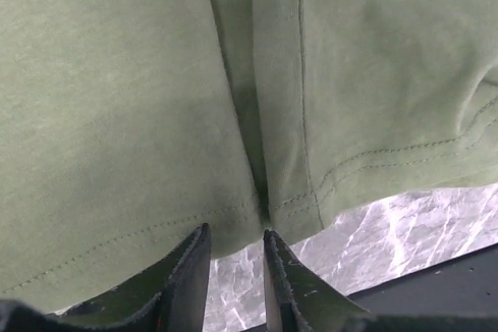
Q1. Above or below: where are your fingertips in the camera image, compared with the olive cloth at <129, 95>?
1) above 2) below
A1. 2) below

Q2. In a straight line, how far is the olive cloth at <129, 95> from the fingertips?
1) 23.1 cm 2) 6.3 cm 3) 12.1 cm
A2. 2) 6.3 cm

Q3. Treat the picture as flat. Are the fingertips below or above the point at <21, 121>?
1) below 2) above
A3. 1) below

